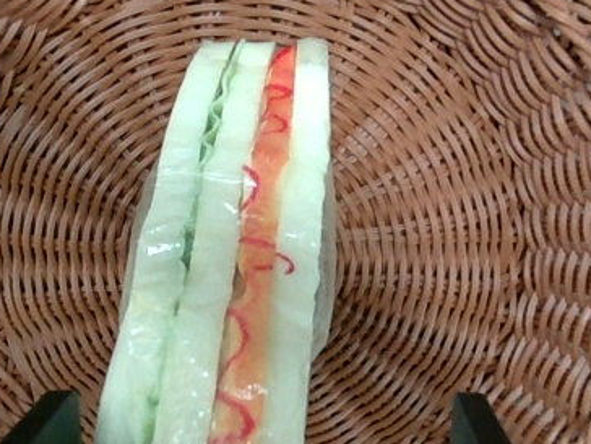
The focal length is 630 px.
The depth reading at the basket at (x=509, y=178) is 24.3 centimeters.
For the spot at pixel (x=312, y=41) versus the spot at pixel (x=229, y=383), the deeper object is the spot at pixel (x=312, y=41).
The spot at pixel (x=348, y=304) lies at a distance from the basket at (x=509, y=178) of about 8.1 centimeters.
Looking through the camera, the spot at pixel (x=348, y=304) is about 25.2 centimeters away.
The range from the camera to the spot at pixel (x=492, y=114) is 23.7 centimeters.
